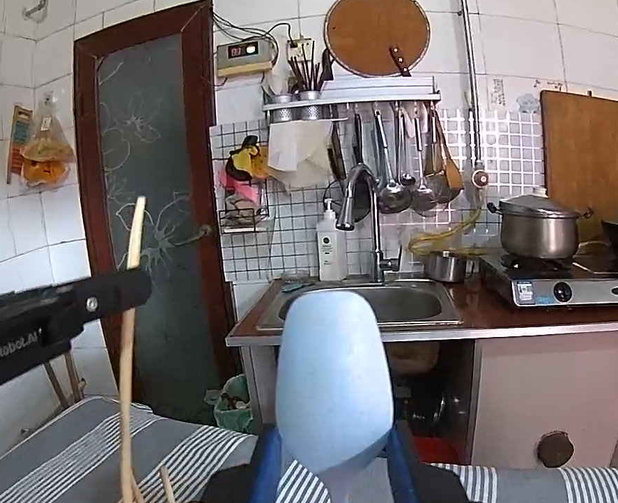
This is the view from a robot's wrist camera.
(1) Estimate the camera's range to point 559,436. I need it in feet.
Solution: 3.4
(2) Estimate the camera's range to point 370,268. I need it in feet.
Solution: 4.9
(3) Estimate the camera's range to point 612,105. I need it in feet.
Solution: 4.2
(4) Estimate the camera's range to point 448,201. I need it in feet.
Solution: 4.7
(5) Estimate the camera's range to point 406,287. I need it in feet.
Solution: 4.4
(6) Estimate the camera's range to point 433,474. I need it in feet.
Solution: 0.3
